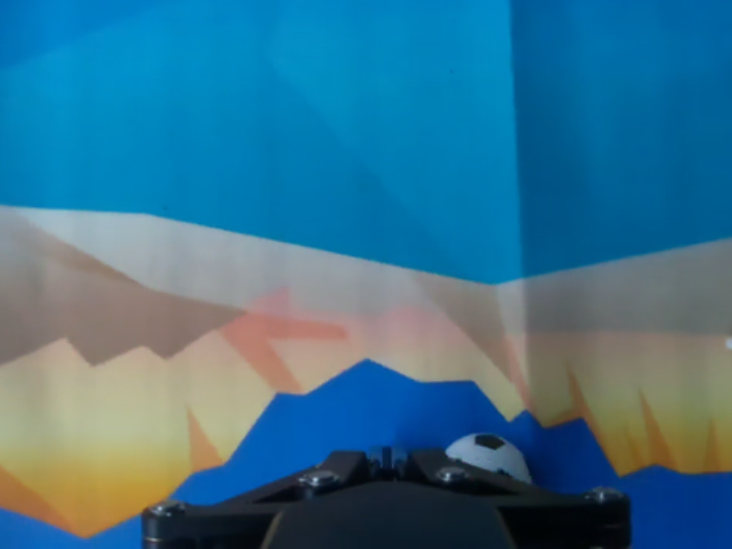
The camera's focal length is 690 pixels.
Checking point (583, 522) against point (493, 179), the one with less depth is point (583, 522).
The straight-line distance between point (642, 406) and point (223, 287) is 6.9 in.
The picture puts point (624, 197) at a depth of 10.4 in.
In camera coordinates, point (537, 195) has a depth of 10.6 in.
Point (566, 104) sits 10.6 in from the camera.
